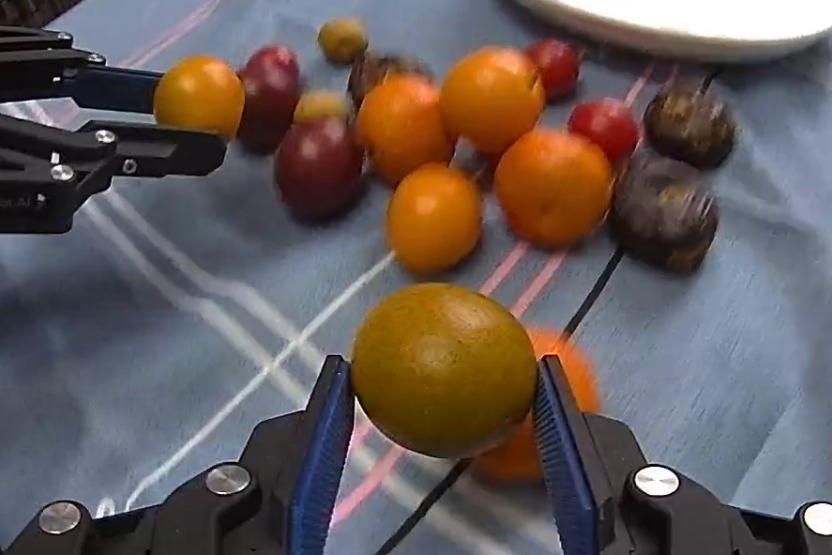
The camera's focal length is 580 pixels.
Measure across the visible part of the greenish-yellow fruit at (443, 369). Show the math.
Actual size ≈ 3.4 cm
Edge pixels: (414, 450), (472, 290)
Size in the image = √((472 - 414)² + (450 - 290)²) = 170 px
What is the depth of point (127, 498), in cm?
16.0
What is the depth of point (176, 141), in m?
0.186
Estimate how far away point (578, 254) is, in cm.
21.9
